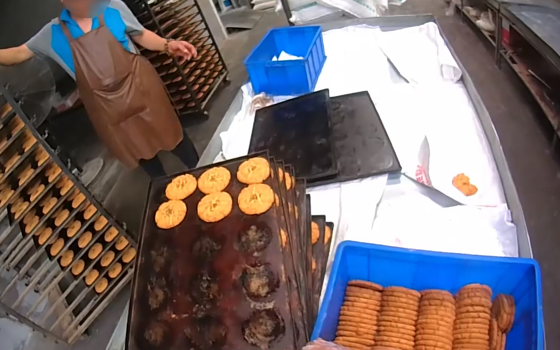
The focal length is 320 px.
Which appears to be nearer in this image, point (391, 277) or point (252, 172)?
point (391, 277)

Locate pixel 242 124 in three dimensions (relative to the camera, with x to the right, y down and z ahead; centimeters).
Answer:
(-17.8, -24.3, 151.8)

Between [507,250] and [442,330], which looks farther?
[507,250]

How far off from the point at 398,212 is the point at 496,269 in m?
0.395

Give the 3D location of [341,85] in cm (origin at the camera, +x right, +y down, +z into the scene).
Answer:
(32.4, -46.7, 159.6)

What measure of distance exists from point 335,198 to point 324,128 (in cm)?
37.3

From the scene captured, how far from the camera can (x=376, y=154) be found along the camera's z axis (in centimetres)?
122.3

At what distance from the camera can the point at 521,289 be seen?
570 millimetres

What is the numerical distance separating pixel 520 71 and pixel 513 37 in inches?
12.35

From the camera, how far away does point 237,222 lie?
82.8 cm

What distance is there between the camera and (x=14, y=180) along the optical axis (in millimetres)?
1120

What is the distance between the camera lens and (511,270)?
0.601 metres

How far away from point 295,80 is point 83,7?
1.151m

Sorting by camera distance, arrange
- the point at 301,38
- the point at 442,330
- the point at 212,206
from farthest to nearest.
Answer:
1. the point at 301,38
2. the point at 212,206
3. the point at 442,330

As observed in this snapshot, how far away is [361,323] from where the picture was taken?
694 millimetres

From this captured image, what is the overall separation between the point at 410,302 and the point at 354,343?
175 millimetres

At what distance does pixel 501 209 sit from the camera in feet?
2.812

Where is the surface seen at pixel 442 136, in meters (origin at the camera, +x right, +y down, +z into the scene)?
(0.673, -0.168, 1.191)

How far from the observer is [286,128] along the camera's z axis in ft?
4.798

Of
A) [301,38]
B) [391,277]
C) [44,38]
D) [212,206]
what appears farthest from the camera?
[301,38]

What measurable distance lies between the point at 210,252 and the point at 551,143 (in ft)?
8.331

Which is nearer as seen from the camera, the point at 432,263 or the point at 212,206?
the point at 432,263

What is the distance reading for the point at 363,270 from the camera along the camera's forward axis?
77.4 cm
